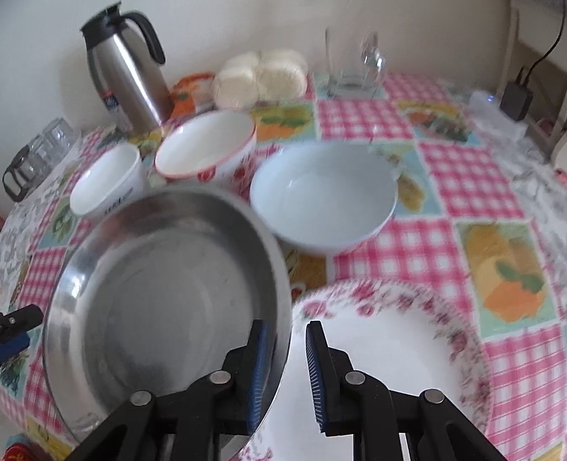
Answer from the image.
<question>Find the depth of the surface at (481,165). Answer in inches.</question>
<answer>About 10.3 in.</answer>
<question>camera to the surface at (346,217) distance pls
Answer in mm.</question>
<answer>About 210 mm.</answer>
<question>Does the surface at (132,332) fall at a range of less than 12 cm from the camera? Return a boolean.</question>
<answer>False</answer>
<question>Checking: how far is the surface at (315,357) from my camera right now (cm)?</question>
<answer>About 8.7 cm.</answer>
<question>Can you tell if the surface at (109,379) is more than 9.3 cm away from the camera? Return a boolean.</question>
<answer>True</answer>
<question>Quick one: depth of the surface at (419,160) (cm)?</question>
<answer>About 27.4 cm.</answer>
